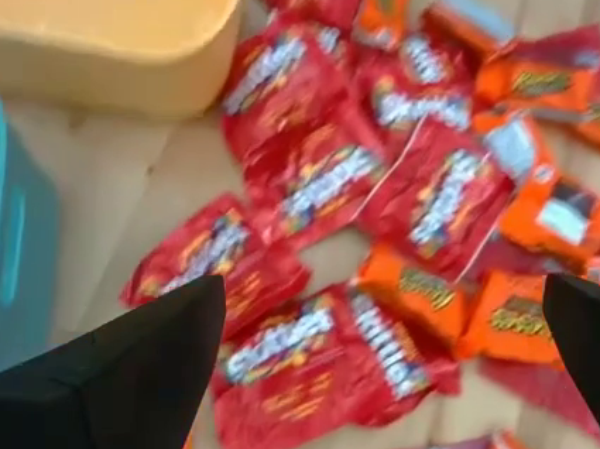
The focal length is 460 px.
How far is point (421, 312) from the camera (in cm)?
23.3
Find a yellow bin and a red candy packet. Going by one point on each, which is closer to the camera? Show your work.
Yellow bin: at (95, 7), depth ~ 28.0 cm
Red candy packet: at (441, 194), depth ~ 25.3 cm
Comparison: 25.3 < 28.0
Closer: red candy packet
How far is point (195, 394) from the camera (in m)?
0.092
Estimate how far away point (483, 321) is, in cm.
24.0
